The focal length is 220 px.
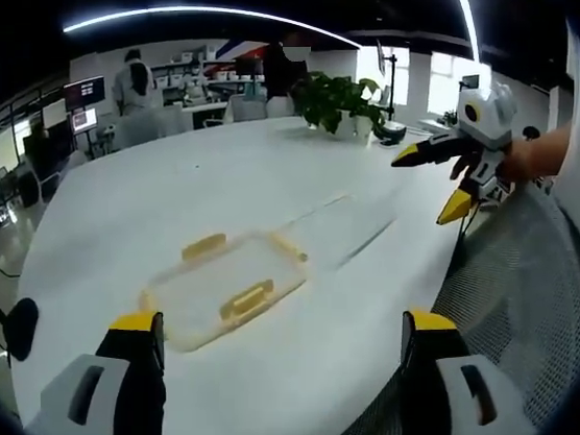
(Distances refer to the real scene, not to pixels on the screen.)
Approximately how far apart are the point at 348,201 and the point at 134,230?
0.391 m

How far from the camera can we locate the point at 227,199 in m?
0.399

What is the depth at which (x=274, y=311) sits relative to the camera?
0.210 metres

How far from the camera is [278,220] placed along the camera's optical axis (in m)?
0.347

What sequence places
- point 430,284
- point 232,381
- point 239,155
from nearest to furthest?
point 232,381 < point 430,284 < point 239,155

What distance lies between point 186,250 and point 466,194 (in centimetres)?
33.6

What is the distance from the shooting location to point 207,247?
26.1 cm

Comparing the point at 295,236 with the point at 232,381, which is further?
the point at 295,236

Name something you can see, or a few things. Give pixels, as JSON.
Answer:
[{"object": "clear container", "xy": [225, 287]}]

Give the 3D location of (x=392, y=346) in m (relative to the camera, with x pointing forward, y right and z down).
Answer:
(0.169, 0.098, 0.125)

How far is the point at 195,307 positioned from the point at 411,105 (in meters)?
5.494

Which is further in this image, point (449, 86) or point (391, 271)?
point (449, 86)

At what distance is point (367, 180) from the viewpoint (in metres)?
0.491

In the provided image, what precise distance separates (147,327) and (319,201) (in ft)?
1.162

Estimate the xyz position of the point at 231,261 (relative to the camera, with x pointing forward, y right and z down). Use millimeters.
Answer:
(268, -74, 55)

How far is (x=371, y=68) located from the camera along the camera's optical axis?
4373 millimetres

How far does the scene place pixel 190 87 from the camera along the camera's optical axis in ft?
12.464

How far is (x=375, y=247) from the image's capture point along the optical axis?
0.295 meters
